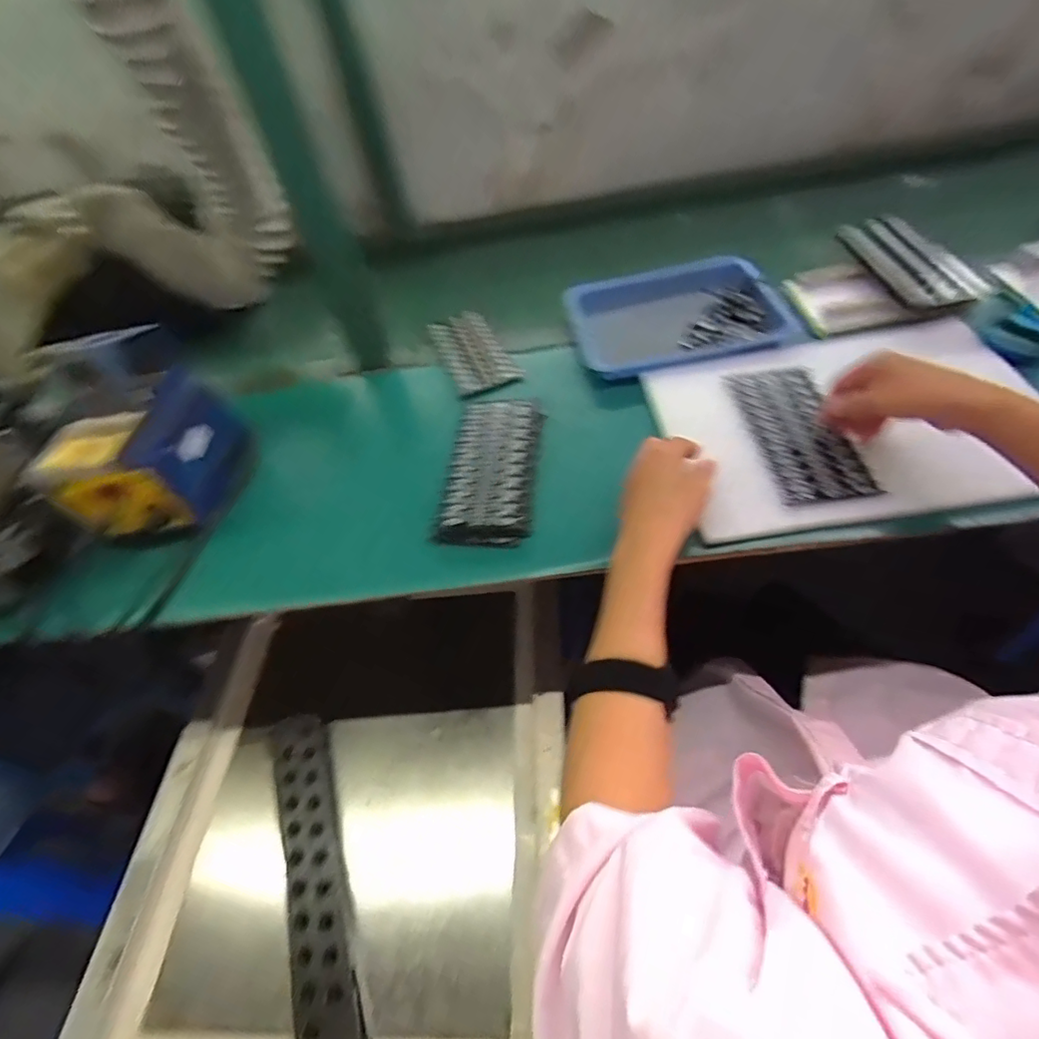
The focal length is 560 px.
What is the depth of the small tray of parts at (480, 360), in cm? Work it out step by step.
Edges: (452, 316), (493, 390)
True size ≈ 10.0 cm
Size in pixels = √((493 - 452)² + (390 - 316)²) = 85 px
Depth = focal length × true size / size in pixels = 560 × 10.0 / 85 = 65.9 cm
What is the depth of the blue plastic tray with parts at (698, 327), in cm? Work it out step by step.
Edges: (573, 339), (778, 294)
True size ≈ 23.3 cm
Size in pixels = √((778 - 573)² + (339 - 294)²) = 210 px
Depth = focal length × true size / size in pixels = 560 × 23.3 / 210 = 62.1 cm
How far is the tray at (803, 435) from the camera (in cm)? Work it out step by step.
Edges: (767, 370), (833, 503)
True size ≈ 13.2 cm
Size in pixels = √((833 - 767)² + (503 - 370)²) = 148 px
Depth = focal length × true size / size in pixels = 560 × 13.2 / 148 = 49.9 cm
